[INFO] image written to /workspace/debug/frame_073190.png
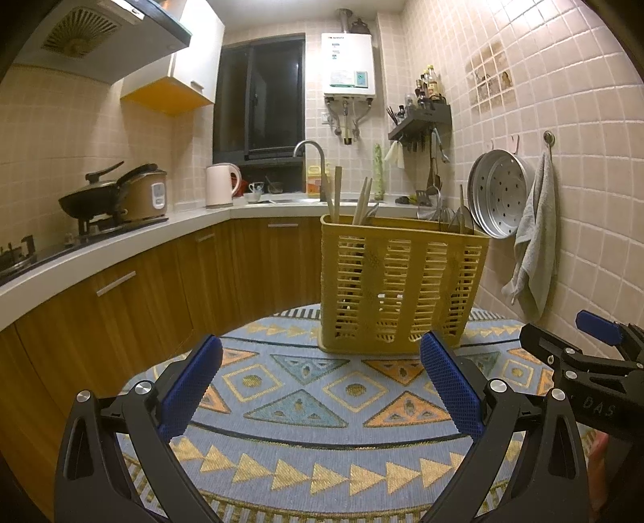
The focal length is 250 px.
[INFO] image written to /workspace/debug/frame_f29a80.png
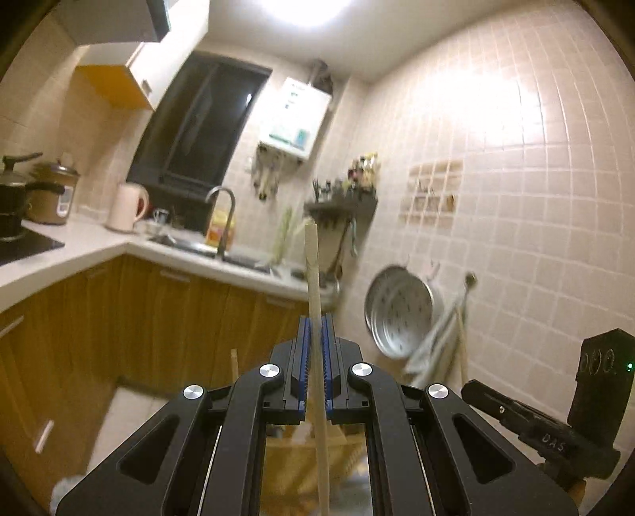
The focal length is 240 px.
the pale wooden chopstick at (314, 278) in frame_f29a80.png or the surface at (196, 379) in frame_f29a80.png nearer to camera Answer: The pale wooden chopstick at (314, 278) in frame_f29a80.png.
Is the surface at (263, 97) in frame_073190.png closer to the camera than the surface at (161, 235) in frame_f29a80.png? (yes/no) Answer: No.
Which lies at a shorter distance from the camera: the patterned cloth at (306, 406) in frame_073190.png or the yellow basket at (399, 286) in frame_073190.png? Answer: The patterned cloth.
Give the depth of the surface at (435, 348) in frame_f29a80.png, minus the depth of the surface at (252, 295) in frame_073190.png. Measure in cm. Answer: -72.3 centimeters.
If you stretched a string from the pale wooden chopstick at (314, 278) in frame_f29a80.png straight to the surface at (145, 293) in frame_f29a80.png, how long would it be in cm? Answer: Roughly 106.4 centimeters.
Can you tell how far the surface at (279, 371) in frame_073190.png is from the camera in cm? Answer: Roughly 23.9 centimeters.
